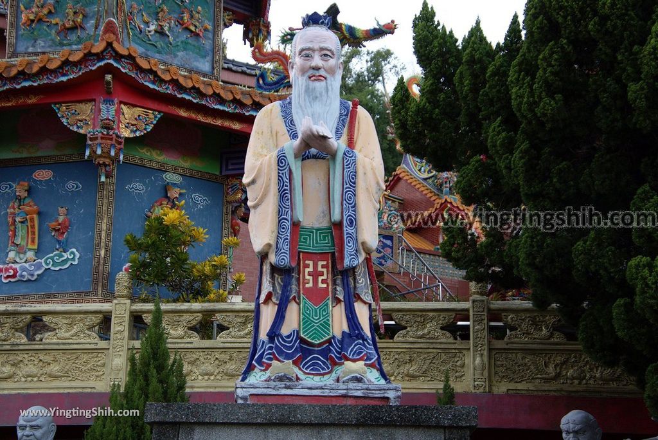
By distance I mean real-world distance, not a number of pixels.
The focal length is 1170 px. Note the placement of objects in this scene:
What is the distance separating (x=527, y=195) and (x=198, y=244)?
624 cm

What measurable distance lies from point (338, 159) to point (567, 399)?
4.05 m

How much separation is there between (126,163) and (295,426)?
8364 mm

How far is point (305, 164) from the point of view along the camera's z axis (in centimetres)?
901

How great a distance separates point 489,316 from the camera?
12055 millimetres

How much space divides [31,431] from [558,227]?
4.83 metres

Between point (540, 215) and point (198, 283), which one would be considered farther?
point (198, 283)

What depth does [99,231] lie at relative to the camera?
14898mm

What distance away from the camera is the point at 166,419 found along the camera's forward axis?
766cm

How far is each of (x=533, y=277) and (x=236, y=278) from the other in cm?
500

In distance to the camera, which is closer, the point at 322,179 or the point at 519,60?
the point at 322,179

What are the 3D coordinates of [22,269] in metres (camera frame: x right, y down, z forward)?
(-3.92, 0.63, 15.02)

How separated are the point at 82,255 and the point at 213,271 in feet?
7.66

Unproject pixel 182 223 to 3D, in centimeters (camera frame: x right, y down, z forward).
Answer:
(-171, 4, 1366)

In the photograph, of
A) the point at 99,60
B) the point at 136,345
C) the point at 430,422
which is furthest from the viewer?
the point at 99,60

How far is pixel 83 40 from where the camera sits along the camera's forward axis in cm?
1584

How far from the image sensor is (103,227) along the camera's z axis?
587 inches

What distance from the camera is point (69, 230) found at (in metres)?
15.0

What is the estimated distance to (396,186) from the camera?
24.3 metres

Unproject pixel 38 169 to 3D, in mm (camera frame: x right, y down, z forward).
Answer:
(-3823, -663, 15414)

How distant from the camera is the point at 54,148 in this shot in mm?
15453

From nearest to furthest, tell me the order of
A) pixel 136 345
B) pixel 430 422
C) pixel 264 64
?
1. pixel 430 422
2. pixel 136 345
3. pixel 264 64

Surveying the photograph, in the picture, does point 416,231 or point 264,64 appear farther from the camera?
point 416,231
